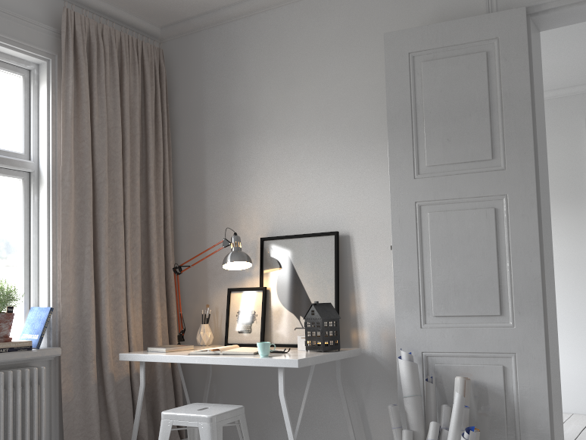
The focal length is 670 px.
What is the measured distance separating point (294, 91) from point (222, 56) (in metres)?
0.60

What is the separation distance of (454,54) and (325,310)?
138 cm

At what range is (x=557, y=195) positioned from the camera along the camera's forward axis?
5970mm

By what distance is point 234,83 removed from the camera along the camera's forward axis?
4.07 m

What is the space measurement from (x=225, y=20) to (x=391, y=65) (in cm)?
125

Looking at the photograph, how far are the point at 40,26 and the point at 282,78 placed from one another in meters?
1.34

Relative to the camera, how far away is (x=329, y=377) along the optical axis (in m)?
3.58

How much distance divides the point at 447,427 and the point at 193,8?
2761mm

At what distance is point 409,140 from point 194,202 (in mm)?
1472

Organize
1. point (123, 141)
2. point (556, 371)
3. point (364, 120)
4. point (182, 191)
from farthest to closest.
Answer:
point (182, 191), point (123, 141), point (364, 120), point (556, 371)

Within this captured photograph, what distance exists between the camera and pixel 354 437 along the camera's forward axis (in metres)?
3.40

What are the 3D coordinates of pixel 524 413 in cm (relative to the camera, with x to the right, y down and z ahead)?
(103, 86, 300)

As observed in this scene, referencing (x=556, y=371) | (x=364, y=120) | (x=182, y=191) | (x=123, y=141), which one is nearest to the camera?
(x=556, y=371)

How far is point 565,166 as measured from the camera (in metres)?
5.96

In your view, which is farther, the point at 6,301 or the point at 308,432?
the point at 308,432

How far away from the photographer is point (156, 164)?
413 centimetres

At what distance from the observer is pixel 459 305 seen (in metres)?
3.15

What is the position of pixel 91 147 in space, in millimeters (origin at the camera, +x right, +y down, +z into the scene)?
(-1122, -404, 3706)

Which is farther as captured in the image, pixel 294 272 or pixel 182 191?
pixel 182 191

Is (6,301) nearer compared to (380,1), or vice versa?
(6,301)

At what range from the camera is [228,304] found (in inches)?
151

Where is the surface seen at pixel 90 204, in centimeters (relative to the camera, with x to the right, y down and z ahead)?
(-109, -8, 359)

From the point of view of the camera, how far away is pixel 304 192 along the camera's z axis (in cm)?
376
